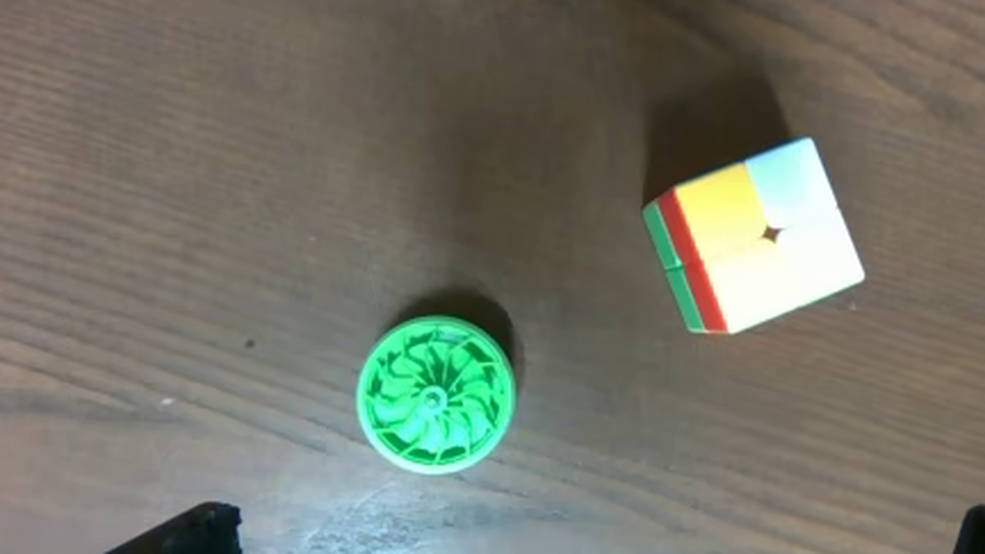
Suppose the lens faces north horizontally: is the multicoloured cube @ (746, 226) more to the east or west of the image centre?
east

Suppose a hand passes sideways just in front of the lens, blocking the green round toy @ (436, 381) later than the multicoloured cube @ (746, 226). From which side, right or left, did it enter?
right

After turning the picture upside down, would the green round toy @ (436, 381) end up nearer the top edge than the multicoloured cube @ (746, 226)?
yes

